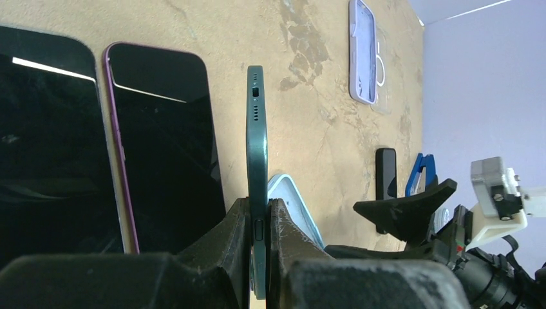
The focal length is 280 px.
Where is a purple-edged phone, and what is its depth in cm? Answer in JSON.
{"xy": [158, 83], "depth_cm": 18.0}
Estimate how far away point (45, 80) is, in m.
0.137
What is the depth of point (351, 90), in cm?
39.9
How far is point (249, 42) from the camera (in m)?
0.253
